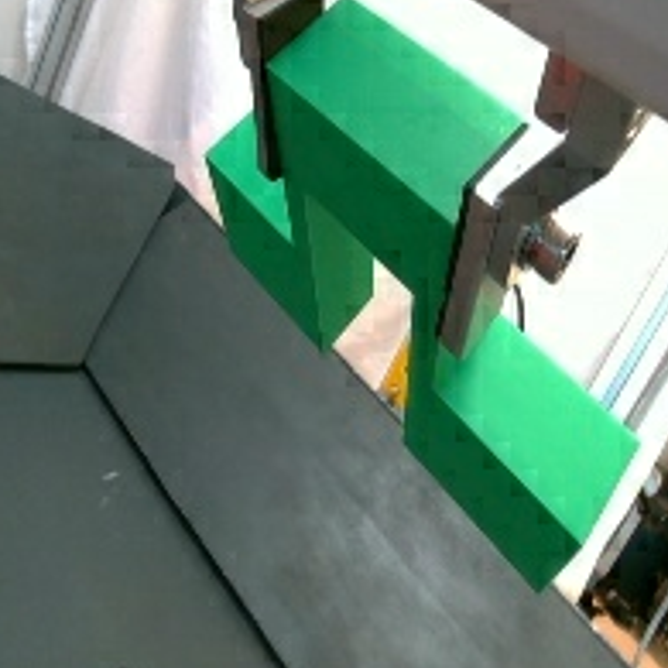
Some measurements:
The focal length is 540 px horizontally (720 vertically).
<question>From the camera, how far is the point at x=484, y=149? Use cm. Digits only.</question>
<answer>12.2</answer>
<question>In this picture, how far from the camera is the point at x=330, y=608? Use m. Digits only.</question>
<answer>0.449</answer>
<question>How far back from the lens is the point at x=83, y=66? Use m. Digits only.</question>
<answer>0.803</answer>
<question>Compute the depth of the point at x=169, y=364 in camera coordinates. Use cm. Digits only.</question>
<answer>55.8</answer>
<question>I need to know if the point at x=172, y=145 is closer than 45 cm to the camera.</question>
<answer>No</answer>
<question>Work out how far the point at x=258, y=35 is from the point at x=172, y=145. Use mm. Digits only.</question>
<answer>690</answer>
